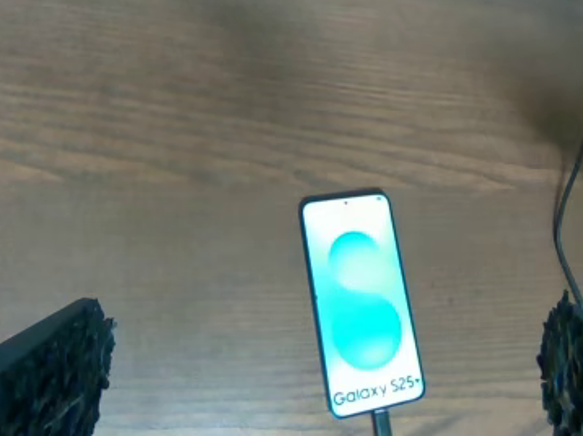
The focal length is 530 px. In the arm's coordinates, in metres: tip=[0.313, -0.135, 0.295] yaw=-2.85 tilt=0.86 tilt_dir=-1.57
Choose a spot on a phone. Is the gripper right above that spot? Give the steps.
Phone: pixel (357, 283)
Going straight down, the gripper lands at: (190, 336)
Error right in the picture ~ 0.120 m
Error up in the picture ~ 0.038 m
Picture right, in the arm's axes = (cos(yaw), sin(yaw)) = (cos(-2.85), sin(-2.85)) = (-0.958, -0.287)
Picture up, in the arm's axes = (-sin(yaw), cos(yaw)) = (0.287, -0.958)
Move = error right * picture right + error up * picture up = 0.120 * (-0.958, -0.287) + 0.038 * (0.287, -0.958) = (-0.104, -0.071) m
Goal = tip + move = (0.313, -0.135) + (-0.104, -0.071) = (0.209, -0.206) m
Distance to move = sqrt((-0.104)**2 + (-0.071)**2) = 0.126 m
Lined up (within 0.02 m)? 0.126 >= 0.02, so no
